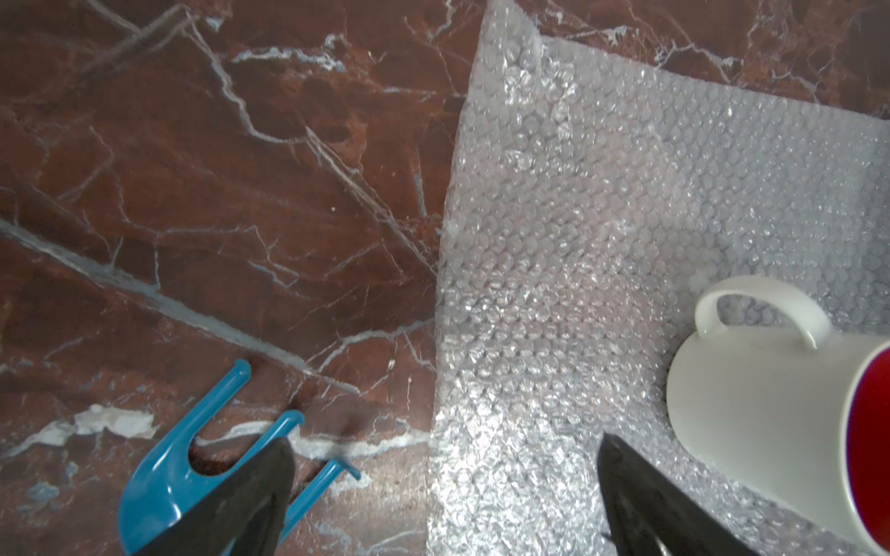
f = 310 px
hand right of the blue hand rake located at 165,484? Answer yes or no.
Yes
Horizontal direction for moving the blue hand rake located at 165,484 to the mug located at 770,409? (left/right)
Right
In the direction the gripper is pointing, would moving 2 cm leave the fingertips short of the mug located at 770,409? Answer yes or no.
Yes
